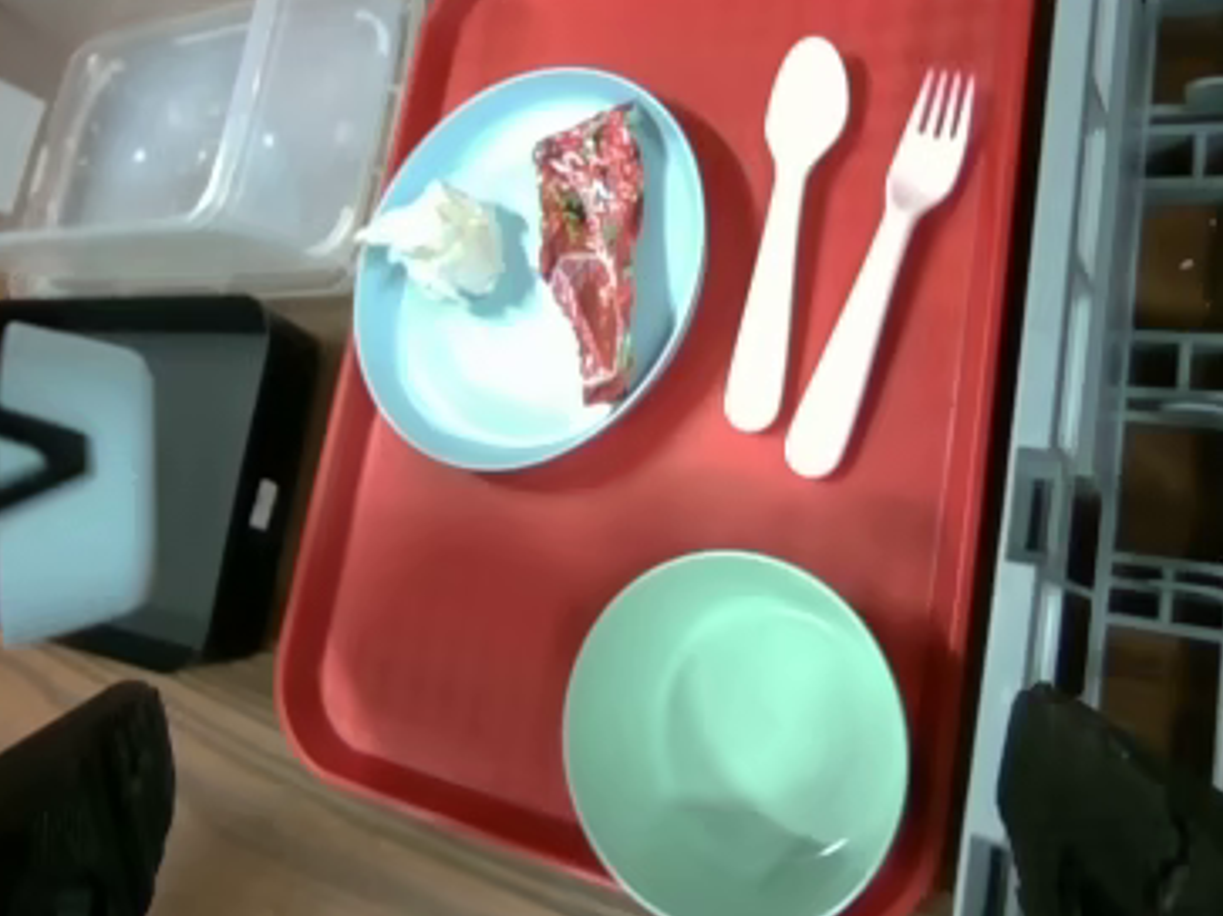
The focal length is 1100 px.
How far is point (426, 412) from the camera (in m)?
0.50
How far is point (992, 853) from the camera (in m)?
0.26
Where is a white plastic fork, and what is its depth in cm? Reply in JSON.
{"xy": [938, 136], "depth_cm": 40.6}
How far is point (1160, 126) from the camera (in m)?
0.36
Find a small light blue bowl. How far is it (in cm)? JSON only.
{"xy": [473, 375], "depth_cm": 49.5}
